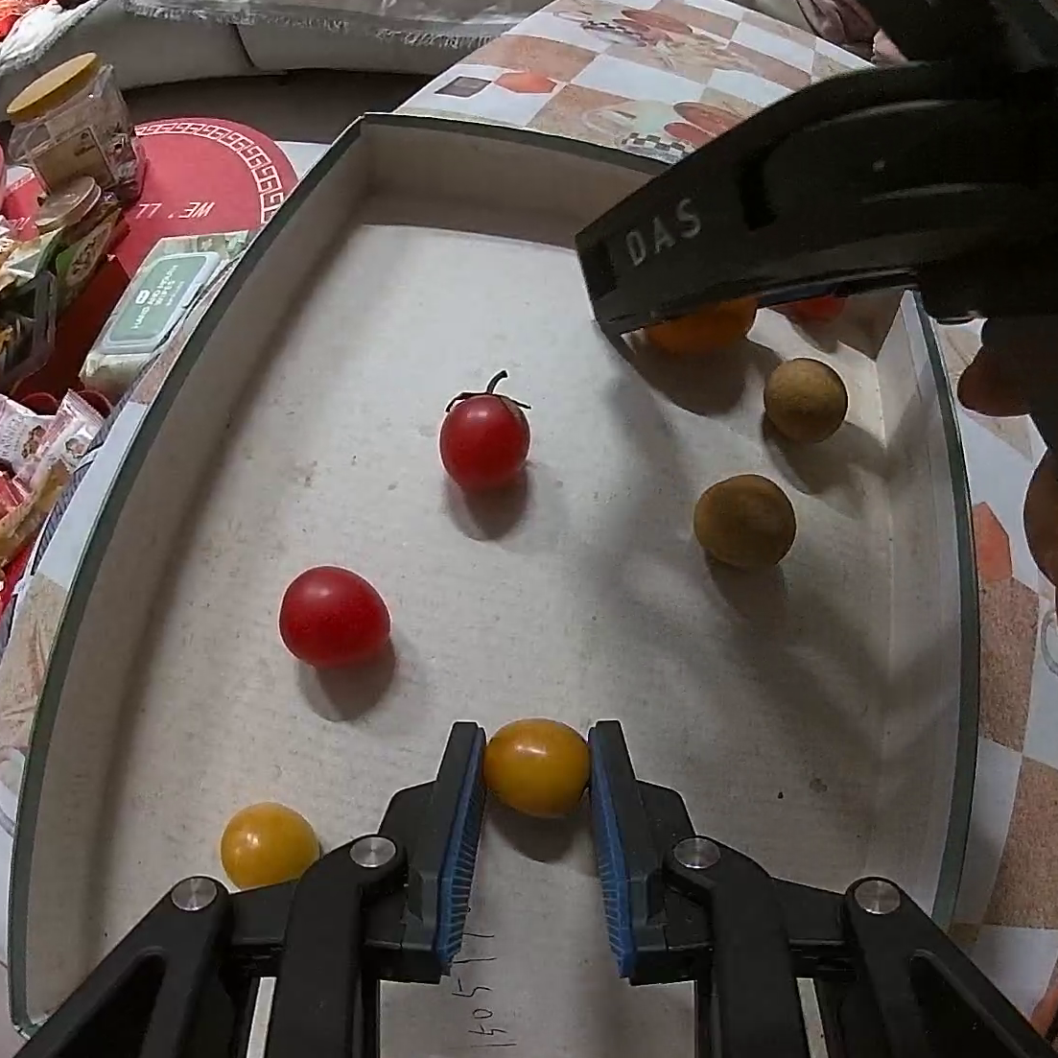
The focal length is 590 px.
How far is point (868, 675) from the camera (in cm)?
14.7
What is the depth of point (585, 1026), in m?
0.11
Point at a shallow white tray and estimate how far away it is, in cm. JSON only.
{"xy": [361, 249], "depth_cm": 17.2}
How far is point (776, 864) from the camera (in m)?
0.13
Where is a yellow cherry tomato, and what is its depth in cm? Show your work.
Pixel: (534, 764)
Endpoints: (536, 718), (536, 817)
Size in the image = 817 - 718 = 99 px
True size ≈ 2.0 cm
Distance = focal length · true size / size in the image = 590 · 2.0 / 99 = 11.9 cm
